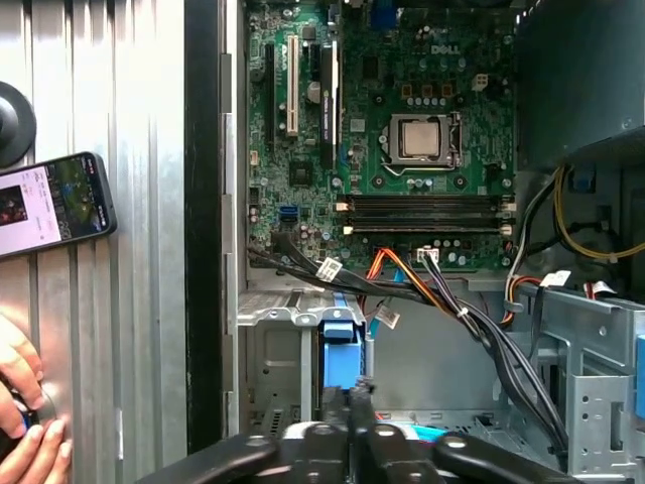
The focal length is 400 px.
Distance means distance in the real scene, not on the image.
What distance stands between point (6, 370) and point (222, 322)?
0.922 feet

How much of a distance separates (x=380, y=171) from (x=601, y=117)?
16.9 centimetres

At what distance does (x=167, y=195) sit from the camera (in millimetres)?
382

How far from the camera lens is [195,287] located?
210mm

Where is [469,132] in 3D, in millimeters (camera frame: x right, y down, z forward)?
(135, -105, 365)

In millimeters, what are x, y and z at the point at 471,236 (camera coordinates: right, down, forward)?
(137, -9, 366)

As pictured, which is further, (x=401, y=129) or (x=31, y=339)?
(x=31, y=339)

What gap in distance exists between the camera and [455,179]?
14.39 inches

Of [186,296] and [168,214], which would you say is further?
[168,214]

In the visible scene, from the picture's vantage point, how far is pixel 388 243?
364 millimetres

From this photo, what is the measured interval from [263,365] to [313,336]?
0.17 meters

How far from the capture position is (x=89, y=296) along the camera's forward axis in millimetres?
384

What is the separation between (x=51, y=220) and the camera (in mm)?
371

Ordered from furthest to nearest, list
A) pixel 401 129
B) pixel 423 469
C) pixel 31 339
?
pixel 31 339
pixel 401 129
pixel 423 469

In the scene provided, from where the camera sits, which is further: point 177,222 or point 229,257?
point 177,222

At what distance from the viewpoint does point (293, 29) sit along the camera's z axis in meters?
0.36

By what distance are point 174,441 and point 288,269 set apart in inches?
8.82

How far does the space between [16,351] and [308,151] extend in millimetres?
332

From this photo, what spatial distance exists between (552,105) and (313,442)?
0.33 metres

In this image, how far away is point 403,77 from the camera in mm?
364

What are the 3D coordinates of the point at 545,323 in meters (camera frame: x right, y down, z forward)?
(0.176, 0.061, 0.312)

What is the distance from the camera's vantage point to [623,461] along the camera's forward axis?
22.6 cm

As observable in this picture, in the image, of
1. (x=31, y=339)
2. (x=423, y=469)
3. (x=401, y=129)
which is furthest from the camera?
(x=31, y=339)
